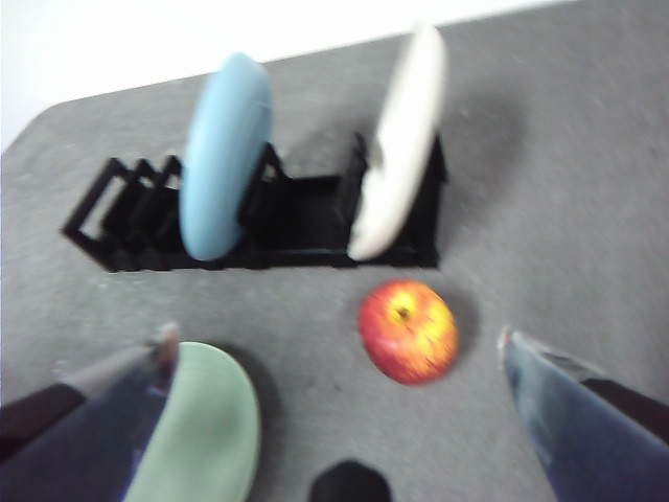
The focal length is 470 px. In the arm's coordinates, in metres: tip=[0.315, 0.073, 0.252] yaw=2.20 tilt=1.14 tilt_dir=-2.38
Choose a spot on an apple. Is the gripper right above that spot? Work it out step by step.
Apple: pixel (408, 328)
Going straight down, the gripper lands: below the picture
Error right in the picture ≈ 0.000 m
Error up in the picture ≈ 0.110 m
Picture right, in the arm's axes = (cos(yaw), sin(yaw)) = (cos(2.20), sin(2.20)) = (-0.589, 0.808)
Picture up, in the arm's axes = (-sin(yaw), cos(yaw)) = (-0.808, -0.589)
Move = error right × picture right + error up × picture up = 0.000 × (-0.589, 0.808) + 0.110 × (-0.808, -0.589) = (-0.089, -0.065) m
Target = tip + move = (0.315, 0.073) + (-0.089, -0.065) = (0.226, 0.008) m
Distance to move = √((-0.089)² + (-0.065)²) = 0.110 m
Lined up (within 0.02 m)? 0.110 ≥ 0.02, so no
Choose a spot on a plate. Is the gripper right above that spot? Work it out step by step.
Plate: pixel (204, 430)
Going straight down, the gripper lands: below the picture
Error right in the picture ≈ -0.189 m
Error up in the picture ≈ 0.089 m
Picture right, in the arm's axes = (cos(yaw), sin(yaw)) = (cos(2.20), sin(2.20)) = (-0.589, 0.808)
Picture up, in the arm's axes = (-sin(yaw), cos(yaw)) = (-0.808, -0.589)
Move = error right × picture right + error up × picture up = -0.189 × (-0.589, 0.808) + 0.089 × (-0.808, -0.589) = (0.039, -0.205) m
Target = tip + move = (0.315, 0.073) + (0.039, -0.205) = (0.354, -0.132) m
Distance to move = √(0.039² + (-0.205)²) = 0.209 m
Lined up (within 0.02 m)? 0.209 ≥ 0.02, so no
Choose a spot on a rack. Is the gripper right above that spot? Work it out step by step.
Rack: pixel (293, 226)
Going straight down, the gripper lands: below the picture
Error right in the picture ≈ -0.118 m
Error up in the picture ≈ 0.294 m
Picture right, in the arm's axes = (cos(yaw), sin(yaw)) = (cos(2.20), sin(2.20)) = (-0.589, 0.808)
Picture up, in the arm's axes = (-sin(yaw), cos(yaw)) = (-0.808, -0.589)
Move = error right × picture right + error up × picture up = -0.118 × (-0.589, 0.808) + 0.294 × (-0.808, -0.589) = (-0.168, -0.269) m
Target = tip + move = (0.315, 0.073) + (-0.168, -0.269) = (0.147, -0.196) m
Distance to move = √((-0.168)² + (-0.269)²) = 0.317 m
Lined up (within 0.02 m)? 0.317 ≥ 0.02, so no
